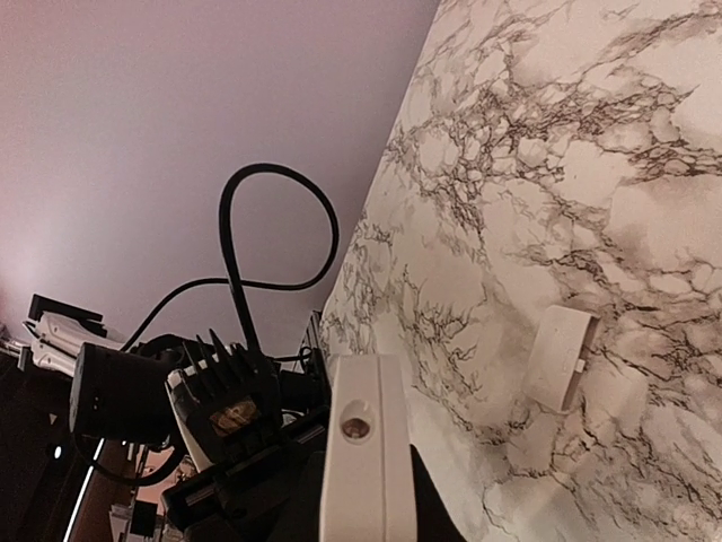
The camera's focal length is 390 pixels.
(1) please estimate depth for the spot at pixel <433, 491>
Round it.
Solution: 7 centimeters
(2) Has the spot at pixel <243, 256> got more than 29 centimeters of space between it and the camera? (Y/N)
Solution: Y
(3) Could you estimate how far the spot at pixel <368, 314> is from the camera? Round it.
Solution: 50 centimeters
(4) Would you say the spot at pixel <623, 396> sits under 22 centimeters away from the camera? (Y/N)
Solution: Y
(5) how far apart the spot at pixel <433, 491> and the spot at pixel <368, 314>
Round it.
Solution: 42 centimeters
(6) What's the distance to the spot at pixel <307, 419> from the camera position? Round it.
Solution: 18 centimeters
